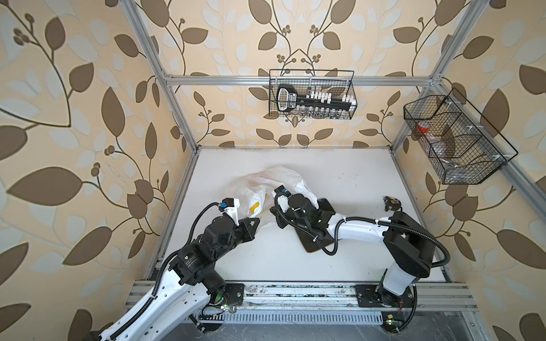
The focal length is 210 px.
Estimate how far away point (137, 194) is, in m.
0.80
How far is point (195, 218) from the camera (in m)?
0.68
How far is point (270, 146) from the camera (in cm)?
126.3
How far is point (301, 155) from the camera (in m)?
1.26
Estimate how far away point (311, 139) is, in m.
1.23
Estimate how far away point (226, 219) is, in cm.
54.8
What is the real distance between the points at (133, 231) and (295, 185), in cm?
62.5
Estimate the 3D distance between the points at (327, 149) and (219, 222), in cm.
84.7
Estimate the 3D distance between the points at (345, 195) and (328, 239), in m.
0.50
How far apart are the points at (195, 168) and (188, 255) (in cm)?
71.0
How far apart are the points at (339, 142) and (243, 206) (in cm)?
74.4
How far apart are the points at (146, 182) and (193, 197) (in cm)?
22.2
